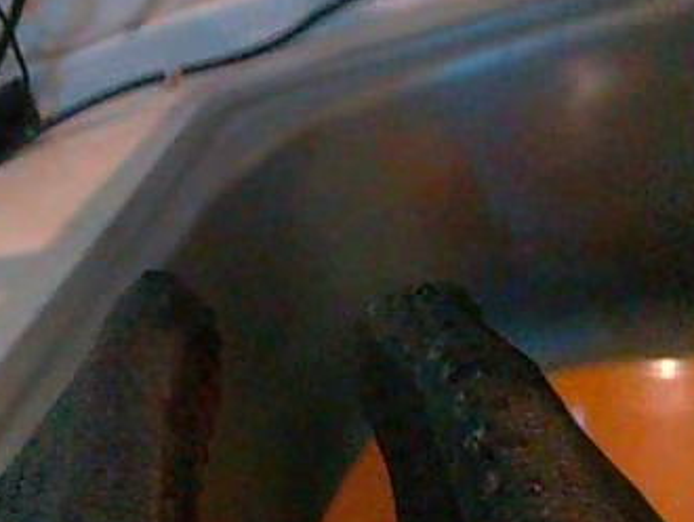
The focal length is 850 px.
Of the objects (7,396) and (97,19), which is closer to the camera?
(7,396)

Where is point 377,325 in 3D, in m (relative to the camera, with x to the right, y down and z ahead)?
(0.003, 0.007, 0.098)

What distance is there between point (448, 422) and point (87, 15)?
18.84 inches

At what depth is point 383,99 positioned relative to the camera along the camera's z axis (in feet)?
1.239

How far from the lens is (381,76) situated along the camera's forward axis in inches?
15.07

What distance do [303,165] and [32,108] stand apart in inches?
8.84

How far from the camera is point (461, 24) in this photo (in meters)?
0.394

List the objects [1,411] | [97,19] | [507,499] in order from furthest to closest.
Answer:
[97,19] > [1,411] > [507,499]

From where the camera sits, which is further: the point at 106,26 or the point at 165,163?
the point at 106,26

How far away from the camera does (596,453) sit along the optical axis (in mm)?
71

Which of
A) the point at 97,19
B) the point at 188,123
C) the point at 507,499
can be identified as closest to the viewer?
the point at 507,499

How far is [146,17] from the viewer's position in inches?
19.22

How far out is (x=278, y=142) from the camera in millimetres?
371

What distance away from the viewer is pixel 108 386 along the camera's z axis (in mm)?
73

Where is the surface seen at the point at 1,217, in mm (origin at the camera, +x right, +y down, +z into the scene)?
(-172, -21, 398)

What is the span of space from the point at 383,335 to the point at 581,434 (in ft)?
0.092

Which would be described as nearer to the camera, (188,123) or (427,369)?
(427,369)

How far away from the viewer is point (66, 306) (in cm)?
28.8

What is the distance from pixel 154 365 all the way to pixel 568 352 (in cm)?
34.8

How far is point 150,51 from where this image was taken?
48.9cm

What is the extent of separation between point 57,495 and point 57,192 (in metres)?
0.363

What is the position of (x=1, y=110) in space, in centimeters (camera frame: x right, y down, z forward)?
(-21.1, -9.2, 48.8)

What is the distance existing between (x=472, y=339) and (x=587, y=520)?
0.081 ft
